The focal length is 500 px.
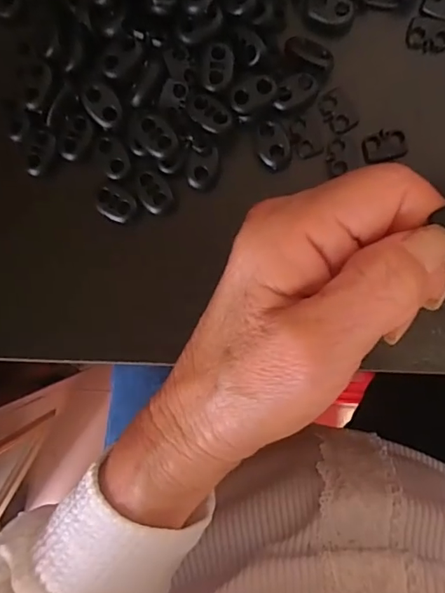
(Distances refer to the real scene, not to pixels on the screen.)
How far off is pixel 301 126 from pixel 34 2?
131mm

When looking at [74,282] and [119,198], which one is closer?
[119,198]

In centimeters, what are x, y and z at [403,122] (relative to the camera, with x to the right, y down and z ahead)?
(7.8, -7.5, 21.5)

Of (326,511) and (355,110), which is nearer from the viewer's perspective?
(355,110)

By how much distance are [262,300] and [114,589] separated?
0.419ft

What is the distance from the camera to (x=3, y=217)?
45.8 centimetres

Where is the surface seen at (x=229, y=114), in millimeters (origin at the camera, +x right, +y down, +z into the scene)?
(3, -76, 211)

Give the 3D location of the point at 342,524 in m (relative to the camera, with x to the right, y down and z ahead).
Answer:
(0.068, 0.129, 0.283)

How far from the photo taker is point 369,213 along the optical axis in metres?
0.146

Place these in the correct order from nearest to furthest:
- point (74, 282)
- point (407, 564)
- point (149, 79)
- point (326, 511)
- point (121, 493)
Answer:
point (121, 493) < point (149, 79) < point (407, 564) < point (326, 511) < point (74, 282)

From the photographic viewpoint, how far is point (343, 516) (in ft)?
0.936

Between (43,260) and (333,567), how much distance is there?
38.6 centimetres

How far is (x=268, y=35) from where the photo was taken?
0.707 ft

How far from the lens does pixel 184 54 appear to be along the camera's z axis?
0.215 metres

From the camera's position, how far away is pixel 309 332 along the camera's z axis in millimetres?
136

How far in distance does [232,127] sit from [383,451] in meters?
0.248

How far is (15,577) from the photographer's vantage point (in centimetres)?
19.0

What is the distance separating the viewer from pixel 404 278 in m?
0.135

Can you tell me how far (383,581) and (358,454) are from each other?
9.7 cm

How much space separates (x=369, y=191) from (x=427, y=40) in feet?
0.381

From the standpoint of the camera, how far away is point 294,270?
0.145 meters

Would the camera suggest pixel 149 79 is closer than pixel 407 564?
Yes

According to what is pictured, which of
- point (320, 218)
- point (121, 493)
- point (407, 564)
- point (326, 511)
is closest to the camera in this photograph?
point (320, 218)
